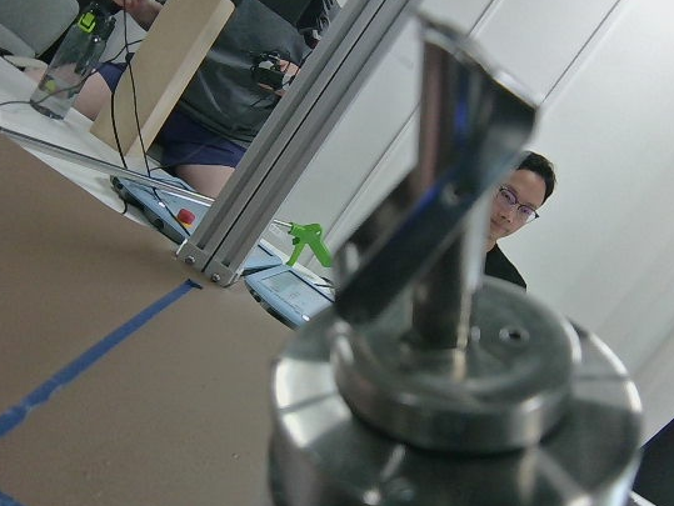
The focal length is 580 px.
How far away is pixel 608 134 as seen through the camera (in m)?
2.419

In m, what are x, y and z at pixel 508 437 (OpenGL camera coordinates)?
(0.037, -0.040, -0.124)

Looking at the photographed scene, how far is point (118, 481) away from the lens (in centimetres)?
31.9

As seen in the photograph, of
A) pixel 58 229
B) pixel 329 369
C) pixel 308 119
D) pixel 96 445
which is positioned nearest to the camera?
pixel 329 369

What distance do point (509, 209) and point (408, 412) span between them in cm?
147.2

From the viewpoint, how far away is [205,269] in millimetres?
627

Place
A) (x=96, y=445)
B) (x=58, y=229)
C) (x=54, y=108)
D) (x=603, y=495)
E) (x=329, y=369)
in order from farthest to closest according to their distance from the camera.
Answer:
(x=54, y=108) → (x=58, y=229) → (x=96, y=445) → (x=329, y=369) → (x=603, y=495)

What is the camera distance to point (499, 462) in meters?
0.126

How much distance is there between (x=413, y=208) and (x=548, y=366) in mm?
50

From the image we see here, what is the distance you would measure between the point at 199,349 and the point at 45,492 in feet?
0.712

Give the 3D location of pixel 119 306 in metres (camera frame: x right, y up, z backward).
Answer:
(-0.177, -0.044, -0.479)

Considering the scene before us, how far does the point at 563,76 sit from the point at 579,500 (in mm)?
2583

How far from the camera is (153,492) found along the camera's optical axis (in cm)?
32.6

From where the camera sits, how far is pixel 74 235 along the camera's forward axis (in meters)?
0.542

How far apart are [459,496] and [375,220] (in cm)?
6.3

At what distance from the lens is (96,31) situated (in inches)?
44.65

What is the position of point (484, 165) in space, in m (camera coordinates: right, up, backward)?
(0.031, 0.019, -0.121)

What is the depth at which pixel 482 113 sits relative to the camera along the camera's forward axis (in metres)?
0.118

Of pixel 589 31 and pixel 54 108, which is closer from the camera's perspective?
pixel 54 108

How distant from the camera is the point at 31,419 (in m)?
0.322

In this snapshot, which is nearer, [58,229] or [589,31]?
[58,229]

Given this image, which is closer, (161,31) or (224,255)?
(224,255)

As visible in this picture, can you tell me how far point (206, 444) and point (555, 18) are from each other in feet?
8.136
